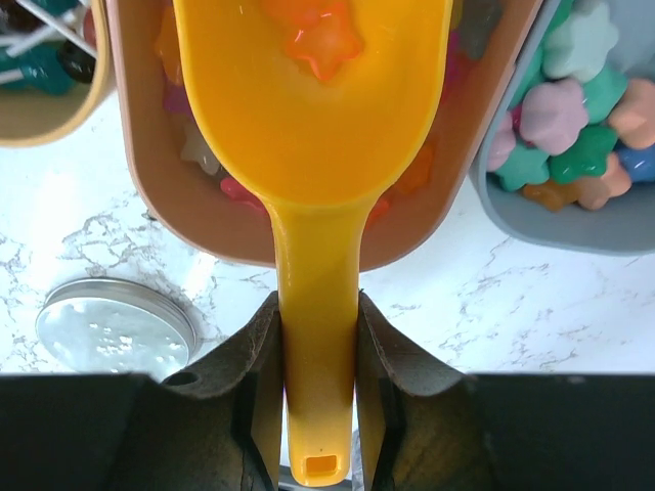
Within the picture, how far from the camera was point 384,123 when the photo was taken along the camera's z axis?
0.09m

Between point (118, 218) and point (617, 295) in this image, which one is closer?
point (118, 218)

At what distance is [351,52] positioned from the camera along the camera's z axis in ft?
0.28

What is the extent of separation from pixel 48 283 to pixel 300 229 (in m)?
0.19

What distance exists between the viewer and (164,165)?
138mm

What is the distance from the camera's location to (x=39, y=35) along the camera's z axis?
0.12 metres

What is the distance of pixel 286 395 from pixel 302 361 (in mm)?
16

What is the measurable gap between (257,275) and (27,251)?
114 millimetres

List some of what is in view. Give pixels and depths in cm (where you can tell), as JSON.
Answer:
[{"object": "yellow scoop", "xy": [312, 134], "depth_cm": 8.8}, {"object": "pink tray", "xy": [195, 219]}]

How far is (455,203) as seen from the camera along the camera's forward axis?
182 millimetres

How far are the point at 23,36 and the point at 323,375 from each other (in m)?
0.14

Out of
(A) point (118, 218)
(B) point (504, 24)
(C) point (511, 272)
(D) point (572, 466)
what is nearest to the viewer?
(D) point (572, 466)

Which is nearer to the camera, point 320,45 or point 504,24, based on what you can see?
point 320,45

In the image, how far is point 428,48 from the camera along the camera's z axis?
8.1 centimetres

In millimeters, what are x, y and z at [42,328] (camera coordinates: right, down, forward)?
(-156, 45, 218)

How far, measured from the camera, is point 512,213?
14.4 cm

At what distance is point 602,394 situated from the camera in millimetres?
33

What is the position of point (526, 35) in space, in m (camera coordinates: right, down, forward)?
(0.050, -0.052, 0.098)
